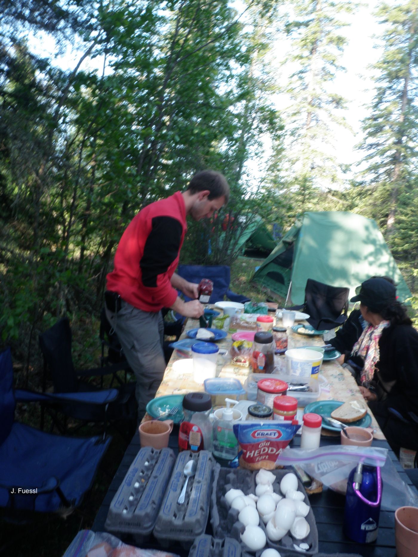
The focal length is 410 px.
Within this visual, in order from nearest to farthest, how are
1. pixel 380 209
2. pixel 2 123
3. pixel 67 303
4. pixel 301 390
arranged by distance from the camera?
pixel 301 390
pixel 2 123
pixel 67 303
pixel 380 209

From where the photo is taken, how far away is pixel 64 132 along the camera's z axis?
3365 millimetres

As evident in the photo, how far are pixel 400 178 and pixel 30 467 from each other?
14229mm

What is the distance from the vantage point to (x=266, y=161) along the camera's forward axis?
269 inches

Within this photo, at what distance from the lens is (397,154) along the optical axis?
45.2 feet

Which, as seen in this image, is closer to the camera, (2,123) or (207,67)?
(2,123)

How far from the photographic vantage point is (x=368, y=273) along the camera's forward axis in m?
7.54

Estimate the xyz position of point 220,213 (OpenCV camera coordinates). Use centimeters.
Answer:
(20, -109, 685)

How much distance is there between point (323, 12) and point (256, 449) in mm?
17919

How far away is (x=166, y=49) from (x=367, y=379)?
12.6 ft

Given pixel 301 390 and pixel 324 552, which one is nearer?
pixel 324 552

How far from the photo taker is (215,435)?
133 centimetres

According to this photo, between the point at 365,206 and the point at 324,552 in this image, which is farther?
the point at 365,206

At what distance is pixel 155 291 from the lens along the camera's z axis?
99.0 inches

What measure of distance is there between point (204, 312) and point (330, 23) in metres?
16.5

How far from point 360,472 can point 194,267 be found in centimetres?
377

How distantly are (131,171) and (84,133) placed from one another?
0.50m

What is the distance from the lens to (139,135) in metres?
3.90

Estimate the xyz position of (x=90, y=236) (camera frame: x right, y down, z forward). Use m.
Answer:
(-1.12, -0.39, 3.87)

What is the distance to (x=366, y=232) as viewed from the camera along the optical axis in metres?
7.48

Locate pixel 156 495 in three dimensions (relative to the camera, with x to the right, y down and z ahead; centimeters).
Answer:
(-13, 55, 103)

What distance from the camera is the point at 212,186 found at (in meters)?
2.59

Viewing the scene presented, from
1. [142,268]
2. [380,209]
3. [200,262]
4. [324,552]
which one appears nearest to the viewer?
[324,552]
